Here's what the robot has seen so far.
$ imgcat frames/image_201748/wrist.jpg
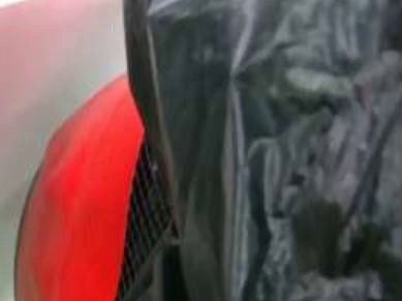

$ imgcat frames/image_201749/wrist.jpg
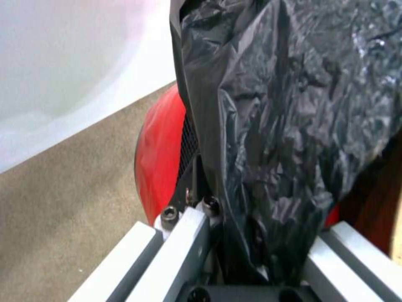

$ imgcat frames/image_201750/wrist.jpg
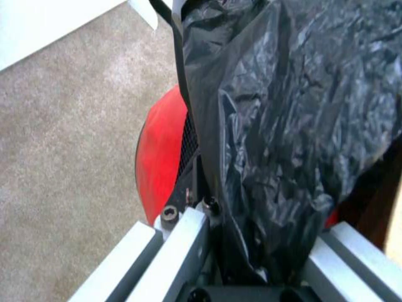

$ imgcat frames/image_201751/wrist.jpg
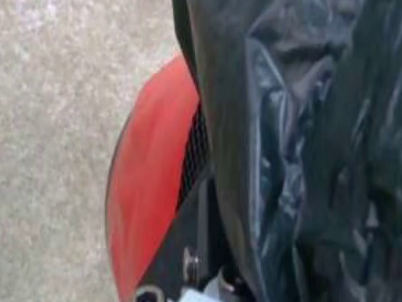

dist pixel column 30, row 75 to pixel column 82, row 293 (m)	0.178
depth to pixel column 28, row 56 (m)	0.479
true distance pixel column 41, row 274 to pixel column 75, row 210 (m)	0.062
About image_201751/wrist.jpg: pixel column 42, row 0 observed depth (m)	0.516
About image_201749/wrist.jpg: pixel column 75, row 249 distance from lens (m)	0.446
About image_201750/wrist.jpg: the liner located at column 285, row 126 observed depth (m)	0.075
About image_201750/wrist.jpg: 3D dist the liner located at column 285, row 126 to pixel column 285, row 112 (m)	0.004
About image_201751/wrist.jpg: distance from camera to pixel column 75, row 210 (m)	0.457
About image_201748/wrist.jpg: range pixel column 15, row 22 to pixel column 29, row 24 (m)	0.013
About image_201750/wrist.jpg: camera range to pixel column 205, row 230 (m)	0.085
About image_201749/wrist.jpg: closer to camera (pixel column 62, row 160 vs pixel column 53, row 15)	pixel column 53, row 15
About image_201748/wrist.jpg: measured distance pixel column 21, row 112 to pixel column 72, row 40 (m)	0.046
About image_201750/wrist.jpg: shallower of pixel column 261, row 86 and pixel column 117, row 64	pixel column 261, row 86
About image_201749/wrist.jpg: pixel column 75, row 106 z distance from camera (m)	0.416
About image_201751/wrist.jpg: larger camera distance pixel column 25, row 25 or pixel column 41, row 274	pixel column 25, row 25
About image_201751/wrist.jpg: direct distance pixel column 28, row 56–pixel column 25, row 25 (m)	0.030
